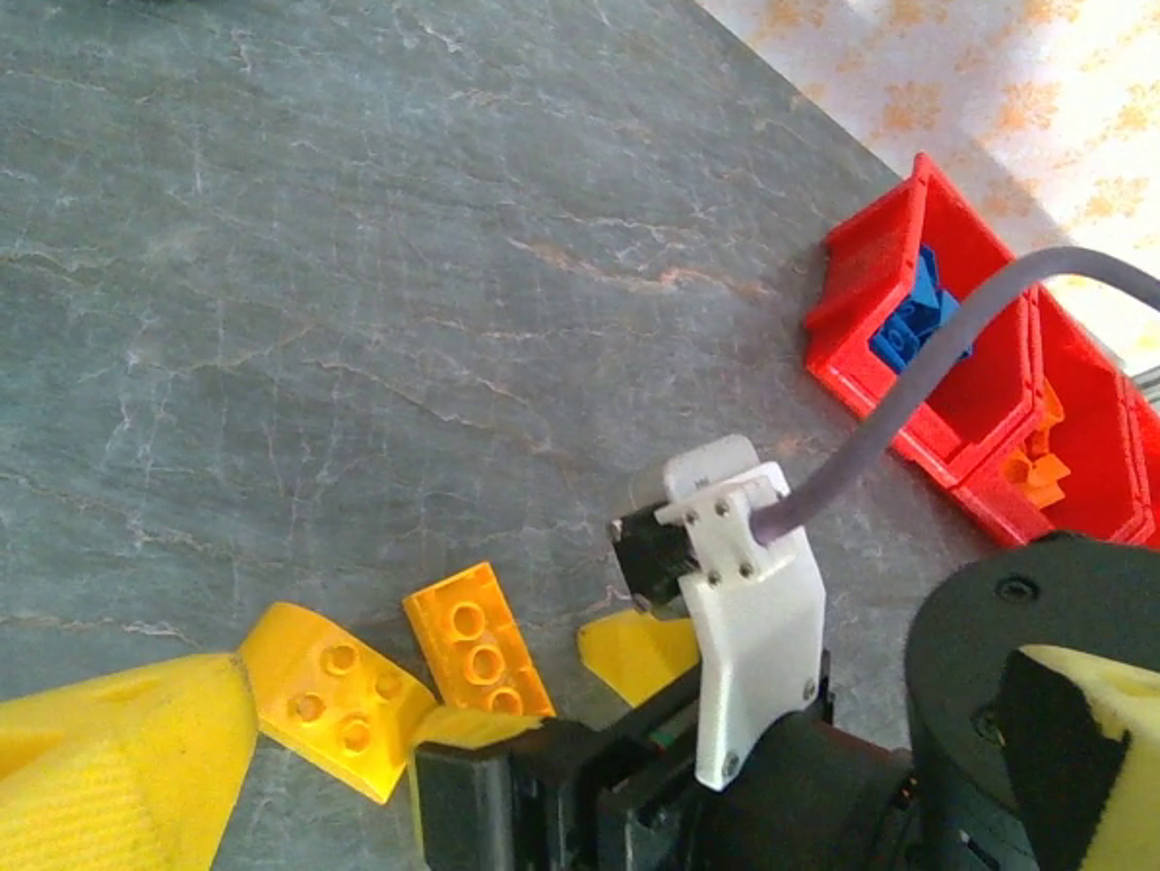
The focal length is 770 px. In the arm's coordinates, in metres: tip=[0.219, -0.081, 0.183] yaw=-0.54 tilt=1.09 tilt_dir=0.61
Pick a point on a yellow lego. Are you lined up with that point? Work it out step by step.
Yellow lego: at (330, 697)
Going straight down, the gripper lands at: (253, 762)
Error right in the picture ≈ 0.013 m
Error up in the picture ≈ 0.017 m
Picture right, in the arm's axes = (cos(yaw), sin(yaw)) = (cos(-0.54), sin(-0.54)) = (0.858, -0.514)
Picture up, in the arm's axes = (-sin(yaw), cos(yaw)) = (0.514, 0.858)
Move = error right * picture right + error up * picture up = 0.013 * (0.858, -0.514) + 0.017 * (0.514, 0.858) = (0.020, 0.008) m
Target = tip + move = (0.219, -0.081) + (0.020, 0.008) = (0.239, -0.073) m
Distance to move = sqrt(0.020^2 + 0.008^2) = 0.022 m
Lined up (within 0.02 m)? 0.022 >= 0.02, so no
